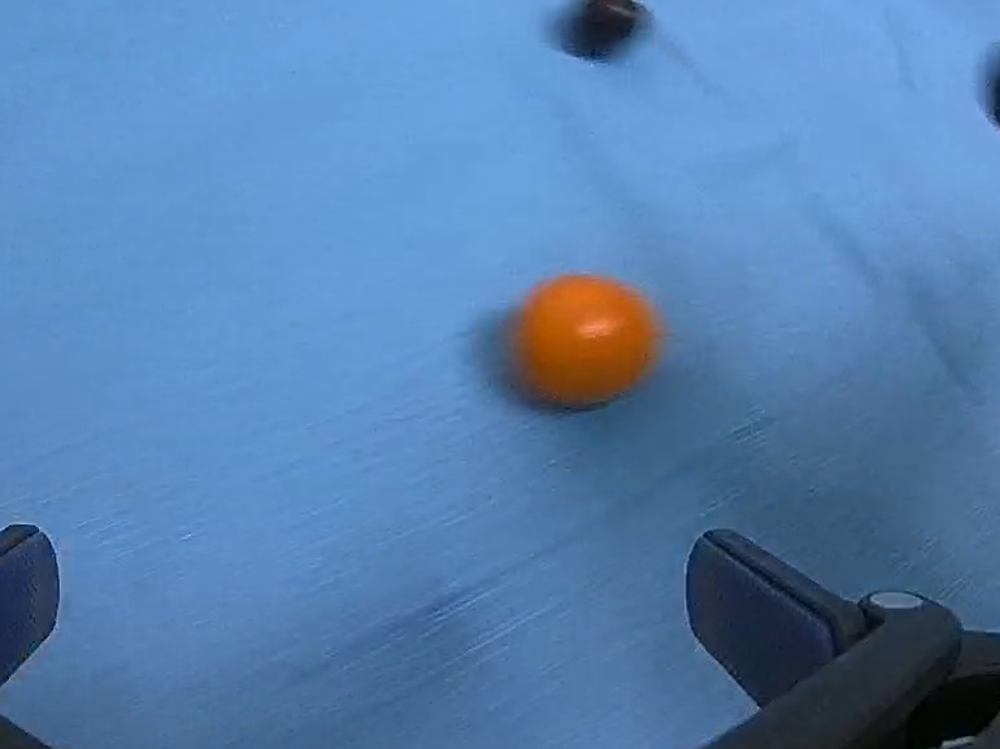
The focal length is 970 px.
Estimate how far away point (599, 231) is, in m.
0.294
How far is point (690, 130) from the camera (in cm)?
31.9
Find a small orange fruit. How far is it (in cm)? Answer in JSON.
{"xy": [587, 335], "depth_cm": 24.6}
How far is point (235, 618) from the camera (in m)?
0.230
